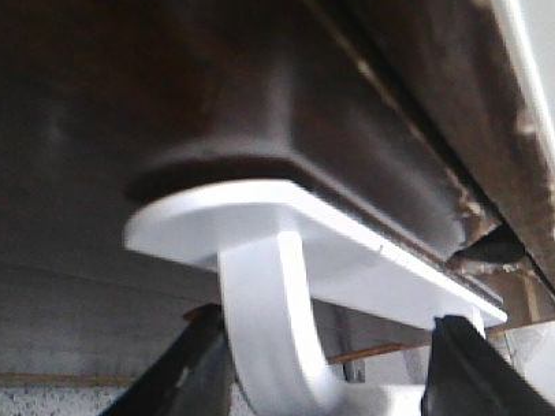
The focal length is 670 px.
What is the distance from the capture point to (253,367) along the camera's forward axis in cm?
10.8

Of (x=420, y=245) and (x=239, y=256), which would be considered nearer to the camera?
(x=239, y=256)

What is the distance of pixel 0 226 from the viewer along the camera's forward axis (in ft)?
0.358

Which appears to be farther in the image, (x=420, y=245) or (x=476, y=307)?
(x=476, y=307)

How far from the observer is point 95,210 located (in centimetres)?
10.7

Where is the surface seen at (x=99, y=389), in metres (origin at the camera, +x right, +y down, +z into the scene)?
(-0.078, 0.079, 0.313)

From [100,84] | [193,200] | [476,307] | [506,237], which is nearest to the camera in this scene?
[100,84]

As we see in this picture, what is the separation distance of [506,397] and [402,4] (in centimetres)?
5.0

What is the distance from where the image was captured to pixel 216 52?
0.073 meters

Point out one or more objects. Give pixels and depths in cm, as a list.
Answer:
- white hook handle [294, 348]: 10.6 cm

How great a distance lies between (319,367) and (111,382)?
0.634ft

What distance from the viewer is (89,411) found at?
12.15 inches

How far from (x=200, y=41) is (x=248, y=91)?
0.011m

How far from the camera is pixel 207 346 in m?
0.099

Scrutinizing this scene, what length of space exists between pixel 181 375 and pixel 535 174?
0.244ft

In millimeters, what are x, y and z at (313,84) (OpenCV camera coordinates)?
(4, -15, 82)

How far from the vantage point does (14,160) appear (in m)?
0.090

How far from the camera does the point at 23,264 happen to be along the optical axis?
0.127m
